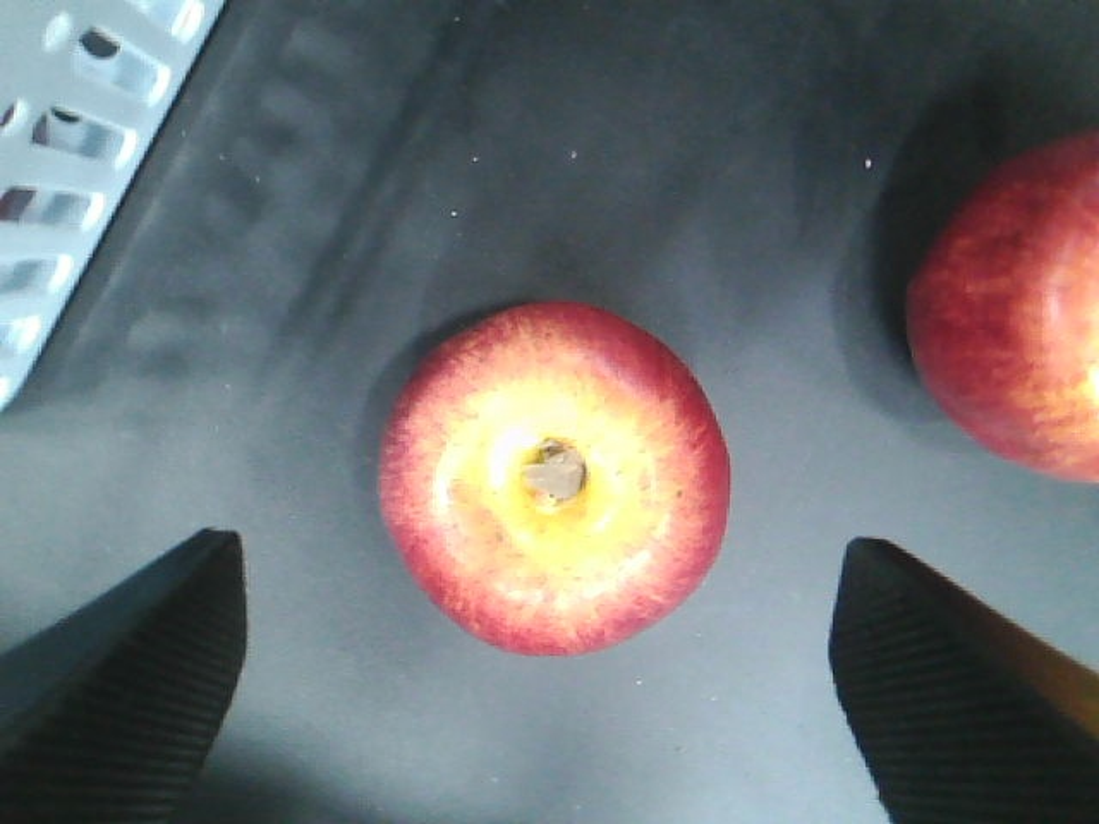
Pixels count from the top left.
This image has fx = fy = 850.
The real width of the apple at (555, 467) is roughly 7.4 cm.
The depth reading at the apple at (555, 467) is 17.0 cm.
